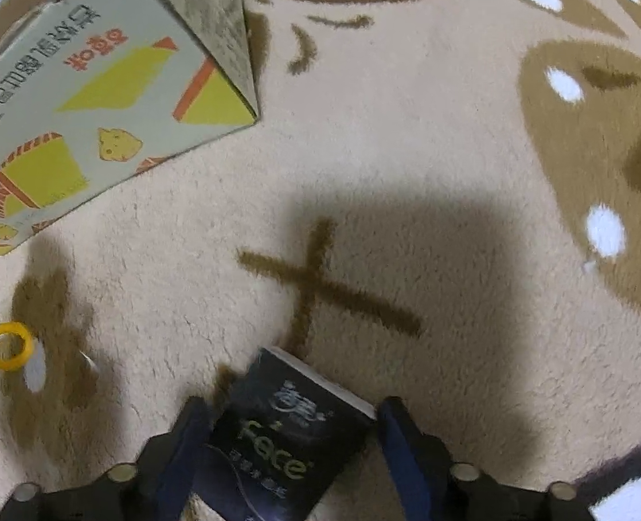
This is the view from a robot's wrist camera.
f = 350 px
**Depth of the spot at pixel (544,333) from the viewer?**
4.4 inches.

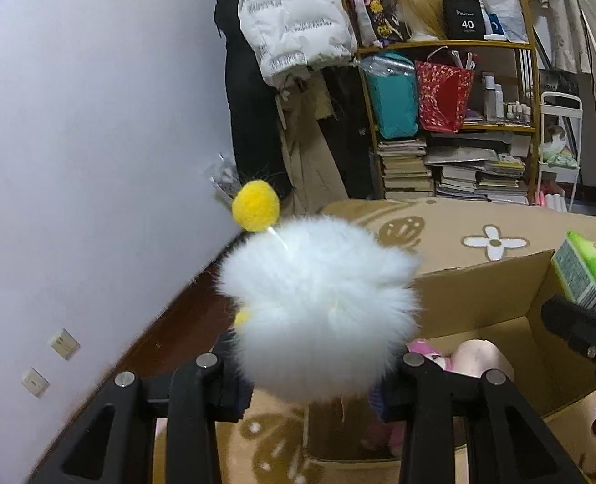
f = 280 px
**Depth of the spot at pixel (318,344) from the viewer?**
2.7 inches.

